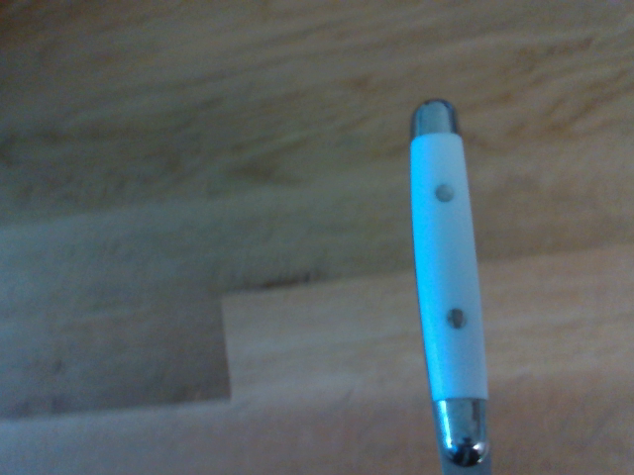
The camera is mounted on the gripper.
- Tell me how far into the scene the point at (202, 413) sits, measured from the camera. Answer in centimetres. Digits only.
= 29.7
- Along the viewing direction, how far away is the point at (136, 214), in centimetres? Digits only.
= 31.9
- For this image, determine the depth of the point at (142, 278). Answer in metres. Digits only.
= 0.313
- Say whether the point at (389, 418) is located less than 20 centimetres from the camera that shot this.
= No.
